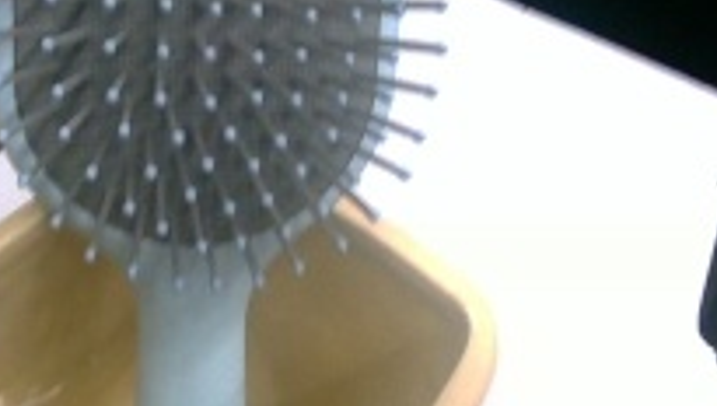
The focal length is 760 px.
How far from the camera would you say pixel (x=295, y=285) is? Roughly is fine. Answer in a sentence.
Its depth is about 172 mm.
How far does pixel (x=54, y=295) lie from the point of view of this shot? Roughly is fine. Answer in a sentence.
It's roughly 151 mm from the lens.
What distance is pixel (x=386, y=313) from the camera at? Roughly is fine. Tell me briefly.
Depth: 160 mm.
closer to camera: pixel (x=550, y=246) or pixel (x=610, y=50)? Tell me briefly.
Closer: pixel (x=550, y=246)
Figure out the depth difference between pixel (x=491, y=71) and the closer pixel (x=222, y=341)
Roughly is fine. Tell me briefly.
About 264 mm.
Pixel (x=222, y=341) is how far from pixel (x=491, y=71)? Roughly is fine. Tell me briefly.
Roughly 296 mm.
